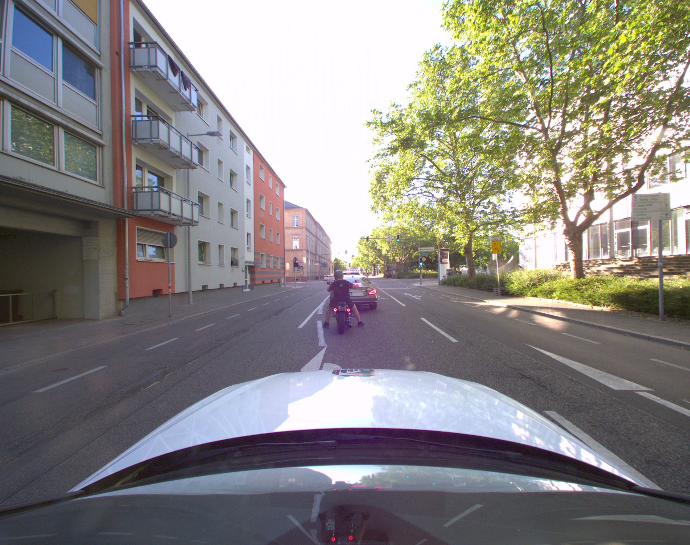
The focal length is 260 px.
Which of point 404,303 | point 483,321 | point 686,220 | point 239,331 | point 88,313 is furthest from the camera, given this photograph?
point 686,220

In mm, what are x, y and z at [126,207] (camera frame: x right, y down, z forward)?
(-8345, -2341, 9638)

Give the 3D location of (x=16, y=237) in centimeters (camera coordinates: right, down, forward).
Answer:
(-1169, -117, 907)

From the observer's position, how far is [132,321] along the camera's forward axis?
8.94 m

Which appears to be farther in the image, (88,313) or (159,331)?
(88,313)

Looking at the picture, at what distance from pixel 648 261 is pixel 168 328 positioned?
78.5ft

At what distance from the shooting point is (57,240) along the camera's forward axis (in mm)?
9073

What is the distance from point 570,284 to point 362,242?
214 feet

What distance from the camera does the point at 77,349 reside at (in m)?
5.88

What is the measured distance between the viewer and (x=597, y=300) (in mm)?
9406

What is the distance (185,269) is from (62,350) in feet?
25.5

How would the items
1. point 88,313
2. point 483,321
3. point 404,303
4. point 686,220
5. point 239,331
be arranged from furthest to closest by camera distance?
point 686,220, point 404,303, point 88,313, point 483,321, point 239,331

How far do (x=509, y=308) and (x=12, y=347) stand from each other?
49.5 ft

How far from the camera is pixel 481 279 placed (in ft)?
58.5

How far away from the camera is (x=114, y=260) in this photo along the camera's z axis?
370 inches

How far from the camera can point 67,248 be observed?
9.07 m

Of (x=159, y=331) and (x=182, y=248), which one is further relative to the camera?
(x=182, y=248)

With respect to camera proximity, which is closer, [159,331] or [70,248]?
[159,331]

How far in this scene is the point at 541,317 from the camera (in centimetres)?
859

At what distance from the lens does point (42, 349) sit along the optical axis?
18.8 feet

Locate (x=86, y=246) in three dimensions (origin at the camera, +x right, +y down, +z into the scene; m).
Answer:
(-9.08, -0.82, 8.90)

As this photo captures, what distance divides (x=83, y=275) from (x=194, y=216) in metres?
4.60

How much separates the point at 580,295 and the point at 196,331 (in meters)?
13.6
